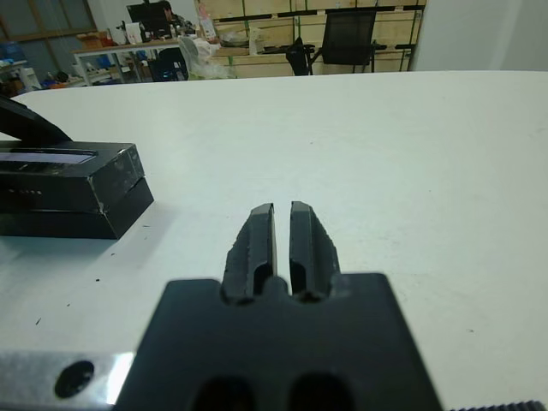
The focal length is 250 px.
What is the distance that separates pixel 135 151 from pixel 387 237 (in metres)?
0.185

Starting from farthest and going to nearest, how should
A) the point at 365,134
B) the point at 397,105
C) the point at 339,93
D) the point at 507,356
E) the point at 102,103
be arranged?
the point at 102,103 → the point at 339,93 → the point at 397,105 → the point at 365,134 → the point at 507,356

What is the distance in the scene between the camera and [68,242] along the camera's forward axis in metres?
0.171

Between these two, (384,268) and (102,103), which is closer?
(384,268)

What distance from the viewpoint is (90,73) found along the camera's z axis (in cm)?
369.1

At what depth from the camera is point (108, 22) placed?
377.5 cm

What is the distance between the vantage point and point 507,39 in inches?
74.39

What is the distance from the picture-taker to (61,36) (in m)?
3.678

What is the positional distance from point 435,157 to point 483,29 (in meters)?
2.628

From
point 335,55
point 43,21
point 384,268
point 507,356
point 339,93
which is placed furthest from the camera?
point 43,21

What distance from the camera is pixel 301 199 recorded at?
19.8cm

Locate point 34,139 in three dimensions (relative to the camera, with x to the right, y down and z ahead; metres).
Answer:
(-0.179, -0.058, 0.179)

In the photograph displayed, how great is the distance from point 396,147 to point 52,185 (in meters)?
0.283

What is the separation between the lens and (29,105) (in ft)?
1.812

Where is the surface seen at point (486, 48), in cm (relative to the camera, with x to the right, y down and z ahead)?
(162.9, -137.1, 197.3)

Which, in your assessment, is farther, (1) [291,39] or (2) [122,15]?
(2) [122,15]

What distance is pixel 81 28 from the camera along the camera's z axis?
3.860 metres

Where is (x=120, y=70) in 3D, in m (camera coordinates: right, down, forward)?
(-2.355, -2.157, 3.637)

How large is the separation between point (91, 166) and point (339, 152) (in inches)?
8.16

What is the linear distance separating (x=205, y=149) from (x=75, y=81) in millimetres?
5035

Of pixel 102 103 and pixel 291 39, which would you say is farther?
pixel 291 39

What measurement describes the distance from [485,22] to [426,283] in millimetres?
2784

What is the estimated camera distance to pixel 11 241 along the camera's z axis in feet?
0.576
